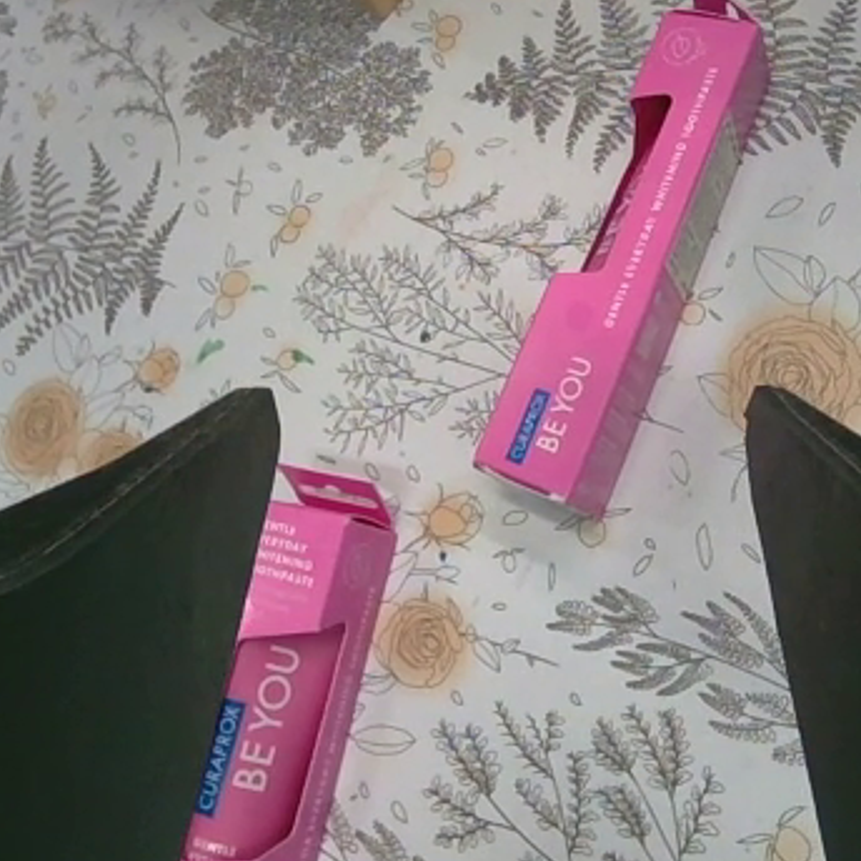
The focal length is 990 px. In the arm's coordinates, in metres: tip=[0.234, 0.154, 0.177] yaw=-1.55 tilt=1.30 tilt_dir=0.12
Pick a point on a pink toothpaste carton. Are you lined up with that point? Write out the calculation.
Pink toothpaste carton: at (324, 559)
Spot straight below the gripper: (698, 555)
Error right in the image ≈ -0.106 m
Error up in the image ≈ 0.000 m
Image right, in the arm's axes = (cos(yaw), sin(yaw)) = (cos(-1.55), sin(-1.55)) = (0.021, -1.000)
Image up, in the arm's axes = (-sin(yaw), cos(yaw)) = (1.000, 0.021)
Move = error right * image right + error up * image up = -0.106 * (0.021, -1.000) + 0.000 * (1.000, 0.021) = (-0.002, 0.106) m
Target = tip + move = (0.234, 0.154) + (-0.002, 0.106) = (0.232, 0.260) m
Distance to move = sqrt((-0.002)^2 + 0.106^2) = 0.106 m
Lined up (within 0.02 m)? 0.106 >= 0.02, so no
